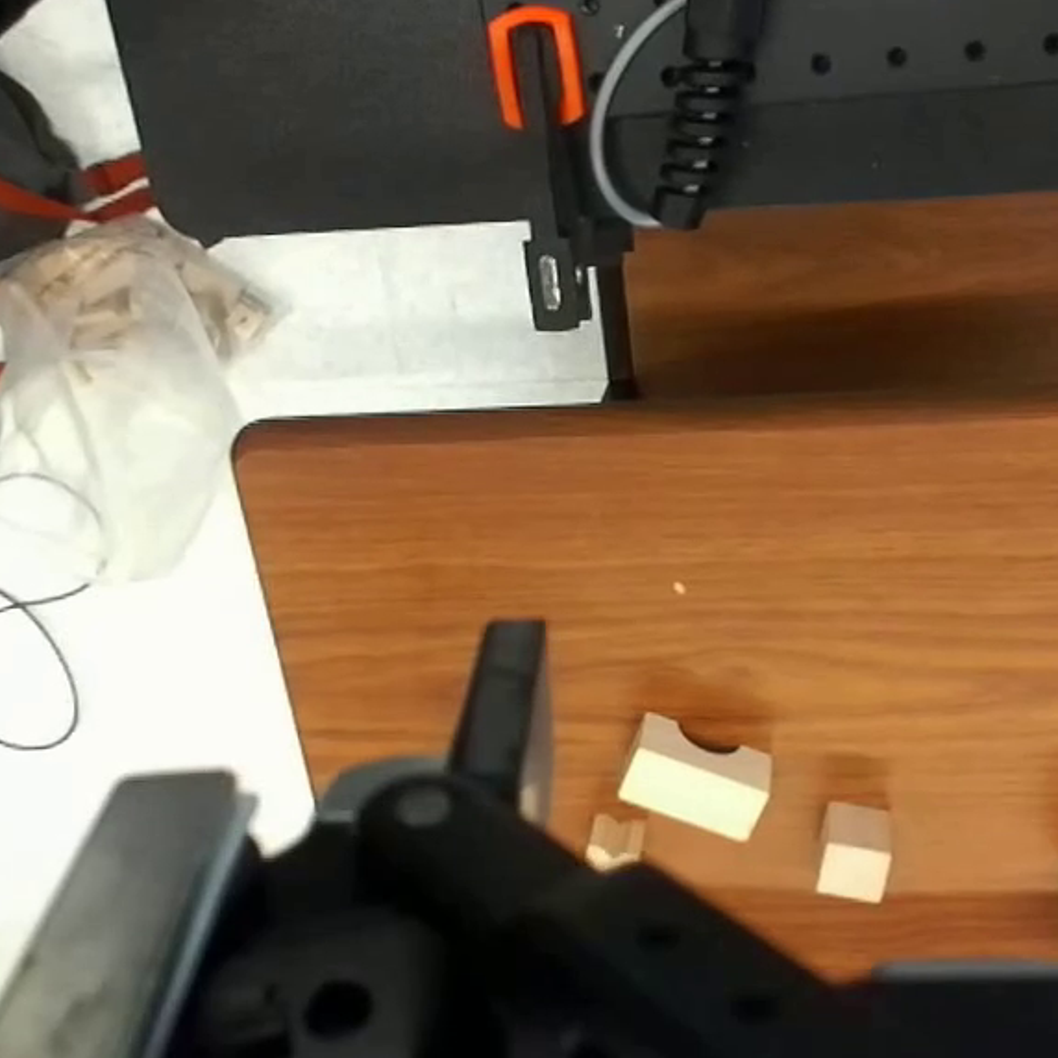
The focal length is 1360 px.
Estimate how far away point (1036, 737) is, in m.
0.601
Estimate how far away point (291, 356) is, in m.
1.406
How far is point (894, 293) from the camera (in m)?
0.742
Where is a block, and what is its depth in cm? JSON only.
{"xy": [698, 785], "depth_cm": 59.2}
